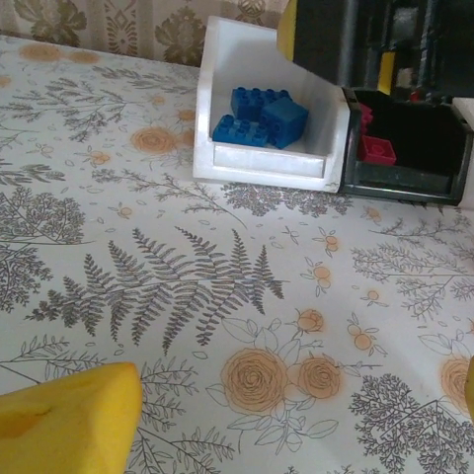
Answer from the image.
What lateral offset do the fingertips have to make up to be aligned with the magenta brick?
right by 8.2cm
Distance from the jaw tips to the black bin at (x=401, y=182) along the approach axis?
roughly 26.1cm
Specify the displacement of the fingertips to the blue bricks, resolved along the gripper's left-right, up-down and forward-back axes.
left by 3.4cm, up by 1.3cm, forward by 32.0cm
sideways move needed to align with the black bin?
right by 9.1cm
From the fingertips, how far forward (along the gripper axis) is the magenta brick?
roughly 32.3cm
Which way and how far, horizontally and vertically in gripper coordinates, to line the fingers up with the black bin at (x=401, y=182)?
right by 9.1cm, down by 3.3cm
